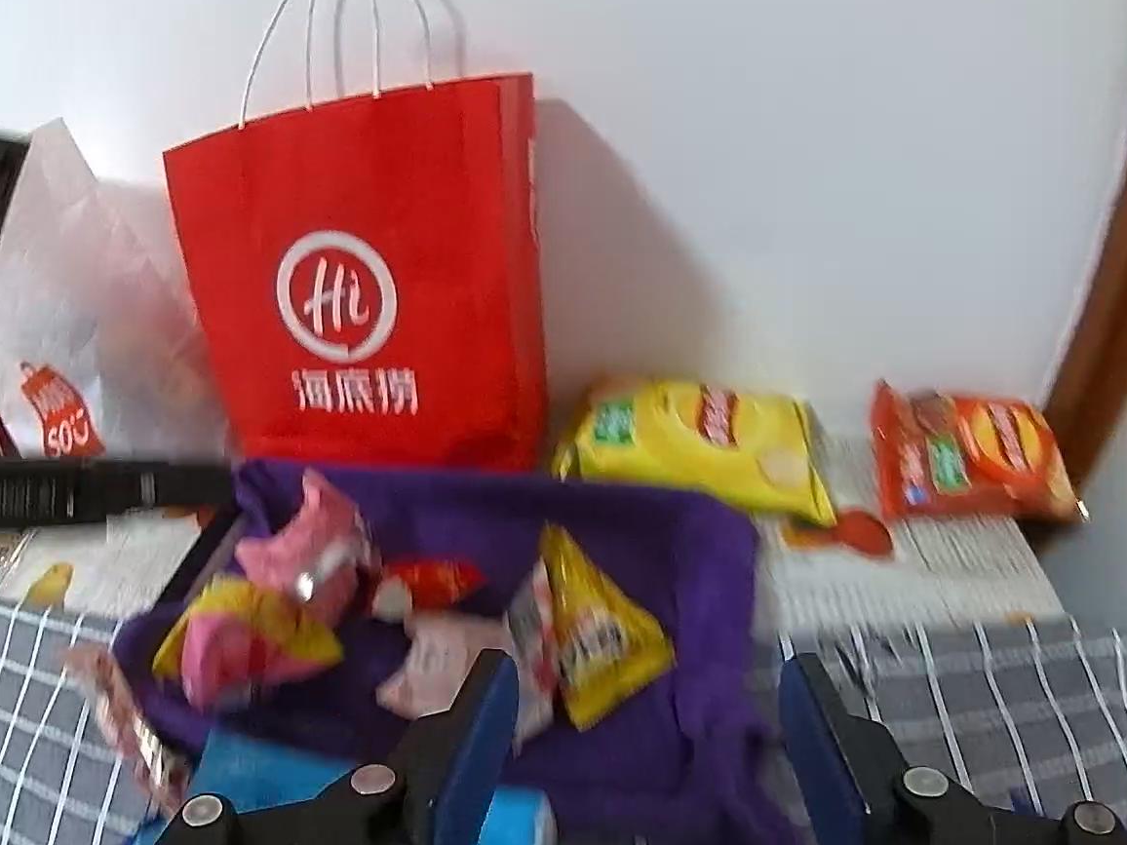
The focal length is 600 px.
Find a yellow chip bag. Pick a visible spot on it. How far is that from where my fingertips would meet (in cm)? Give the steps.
Where the fingertips would meet: pixel (655, 676), depth ≈ 12.9 cm
Yellow chip bag: pixel (742, 448), depth ≈ 40.8 cm
Forward = object depth - fingertip depth = 40.8 - 12.9 = 27.9 cm
Right of the fingertips ≈ 6.2 cm
Down from the fingertips ≈ -7.9 cm
Distance = √(forward² + right² + down²) = √(27.9² + 6.2² + (-7.9)²) = 29.7 cm
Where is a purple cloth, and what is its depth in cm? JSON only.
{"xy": [672, 765], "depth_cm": 25.9}
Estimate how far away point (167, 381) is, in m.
0.326
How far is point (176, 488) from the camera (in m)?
0.144
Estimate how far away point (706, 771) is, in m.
0.233
